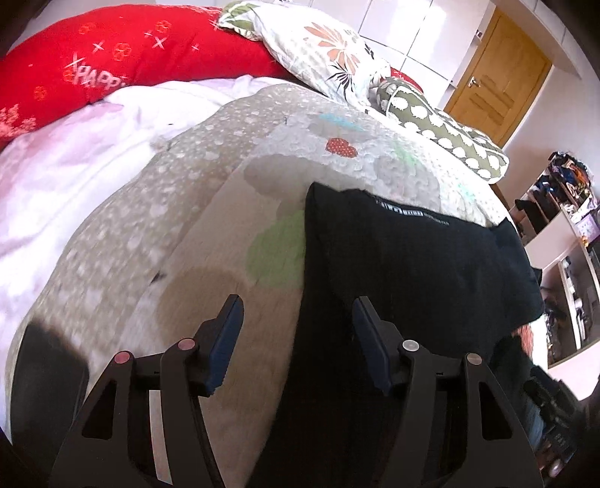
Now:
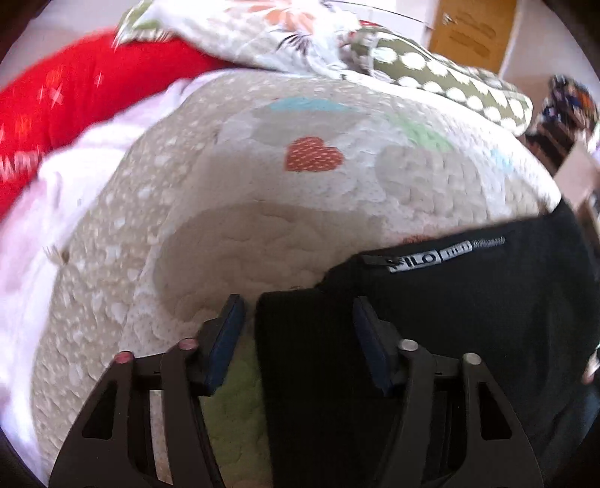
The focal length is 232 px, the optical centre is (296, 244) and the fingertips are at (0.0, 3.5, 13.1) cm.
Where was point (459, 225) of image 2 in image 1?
[418, 205]
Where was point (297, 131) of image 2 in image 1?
[333, 134]
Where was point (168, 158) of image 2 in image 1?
[254, 121]
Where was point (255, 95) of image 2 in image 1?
[306, 105]
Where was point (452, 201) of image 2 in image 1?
[416, 194]
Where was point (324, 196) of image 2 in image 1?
[344, 167]
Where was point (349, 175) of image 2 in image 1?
[359, 162]
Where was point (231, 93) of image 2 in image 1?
[289, 99]
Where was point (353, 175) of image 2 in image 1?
[361, 163]
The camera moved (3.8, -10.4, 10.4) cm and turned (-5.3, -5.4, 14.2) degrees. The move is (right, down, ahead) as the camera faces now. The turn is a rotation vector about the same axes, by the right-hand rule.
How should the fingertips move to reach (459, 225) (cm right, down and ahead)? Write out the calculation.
Match in image 1: (418, 205)
Lens distortion: too large to triangulate
Depth: about 15.1 cm
Right of the camera: about 13.0 cm
Down from the camera: about -1.6 cm
From the fingertips = (right, down, depth) - fingertips = (13.0, -1.6, 15.1) - (0.0, 3.5, 13.1) = (13.0, -5.1, 2.0) cm
Between the fingers? no
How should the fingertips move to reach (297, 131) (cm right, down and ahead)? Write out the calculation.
Match in image 1: (333, 134)
Lens distortion: too large to triangulate
Depth: about 19.1 cm
Right of the camera: about 0.1 cm
Down from the camera: about -10.2 cm
From the fingertips = (right, down, depth) - fingertips = (0.1, -10.2, 19.1) - (0.0, 3.5, 13.1) = (0.1, -13.7, 6.0) cm
Between the fingers? no
